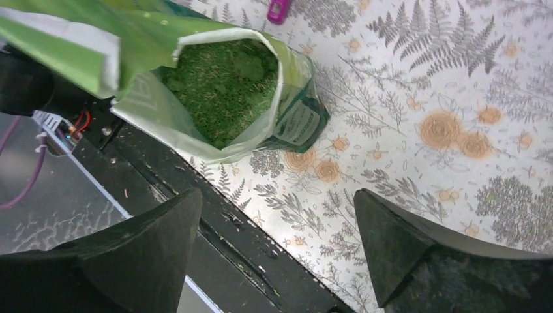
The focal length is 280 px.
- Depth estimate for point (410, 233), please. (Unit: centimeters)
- That's 9 centimeters.
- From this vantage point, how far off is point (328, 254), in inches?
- About 14 inches.
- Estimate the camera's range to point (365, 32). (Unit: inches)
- Point (365, 32) sits about 15 inches away.
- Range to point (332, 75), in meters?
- I'd estimate 0.37 meters.
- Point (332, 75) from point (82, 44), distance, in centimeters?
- Straight line: 30 centimeters.
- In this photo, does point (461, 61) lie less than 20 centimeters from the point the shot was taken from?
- no
